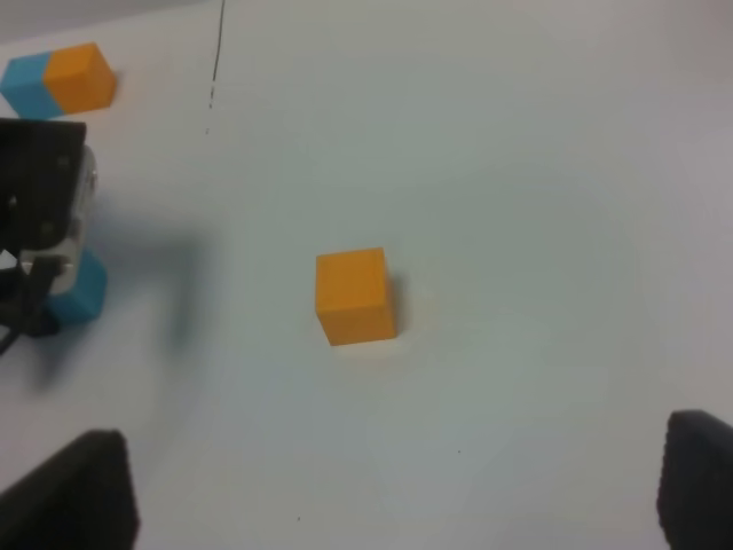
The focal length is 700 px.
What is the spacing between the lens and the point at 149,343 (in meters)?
0.37

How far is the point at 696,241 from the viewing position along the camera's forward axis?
0.38 meters

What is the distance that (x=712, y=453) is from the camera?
4.01 inches

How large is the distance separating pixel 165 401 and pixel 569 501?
197mm

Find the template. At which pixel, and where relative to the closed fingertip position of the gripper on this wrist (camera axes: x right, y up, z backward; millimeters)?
(57, 78), offset (-216, 165, -363)

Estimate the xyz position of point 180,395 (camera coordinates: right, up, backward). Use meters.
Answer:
(-0.095, -0.060, -0.351)

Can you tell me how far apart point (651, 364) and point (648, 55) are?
0.846ft

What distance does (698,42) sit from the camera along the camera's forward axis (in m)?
0.50

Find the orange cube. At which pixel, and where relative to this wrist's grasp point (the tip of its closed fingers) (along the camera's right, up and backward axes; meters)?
(356, 296), offset (-0.008, 0.020, -0.212)

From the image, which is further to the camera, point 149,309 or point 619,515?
point 149,309

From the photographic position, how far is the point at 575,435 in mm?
317

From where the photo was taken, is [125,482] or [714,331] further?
[714,331]

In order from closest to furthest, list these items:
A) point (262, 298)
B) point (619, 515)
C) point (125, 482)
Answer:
point (125, 482), point (619, 515), point (262, 298)

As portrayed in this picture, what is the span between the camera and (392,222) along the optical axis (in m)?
0.41

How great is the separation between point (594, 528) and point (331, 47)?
0.39 meters

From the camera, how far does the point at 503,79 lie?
1.603 feet

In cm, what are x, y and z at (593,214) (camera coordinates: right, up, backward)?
(12.8, 3.5, -40.1)

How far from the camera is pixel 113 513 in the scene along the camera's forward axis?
111 millimetres

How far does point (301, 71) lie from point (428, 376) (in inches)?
10.81
